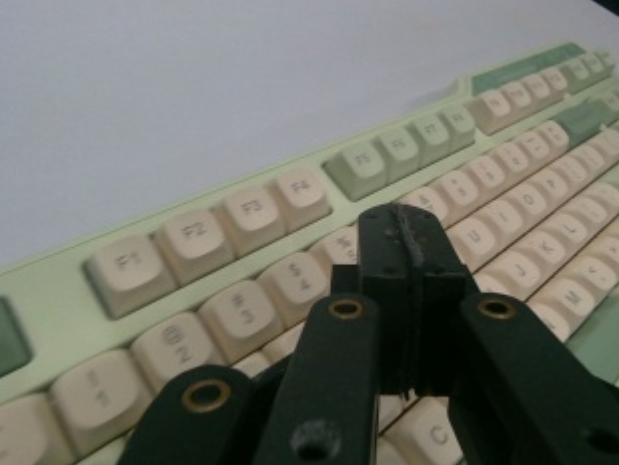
Depth of the surface at <447, 217> from the viewer?
A) 31.8 cm
B) 45.3 cm
C) 22.3 cm
D) 15.7 cm
D
Calculate the distance from the surface at <179, 245> to the surface at <447, 217>.
A) 9.3 cm
B) 4.7 cm
A
Between the surface at <281, 395> and the surface at <183, 179>, how much farther out is the latter?
A) 6.1 cm
B) 13.5 cm
C) 2.8 cm
B
Which one is closer to the lens, the surface at <179, 245> or the surface at <591, 311>, in this image?
A) the surface at <591, 311>
B) the surface at <179, 245>
B
How far is the surface at <287, 63> from me, looking through this camera?
A) 14.6 cm
B) 25.4 cm
B
